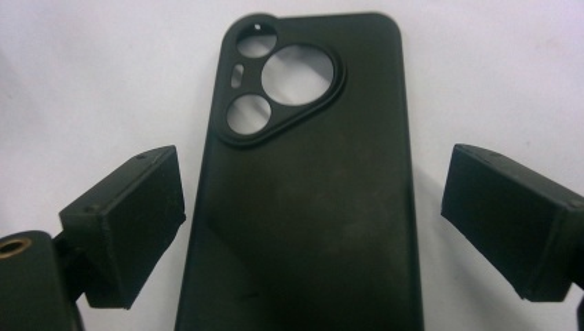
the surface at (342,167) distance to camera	10.2 centimetres
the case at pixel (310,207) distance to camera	9.8 centimetres
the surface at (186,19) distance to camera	15.5 centimetres
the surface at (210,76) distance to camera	13.9 centimetres
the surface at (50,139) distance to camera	14.0 centimetres
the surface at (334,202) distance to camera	9.8 centimetres
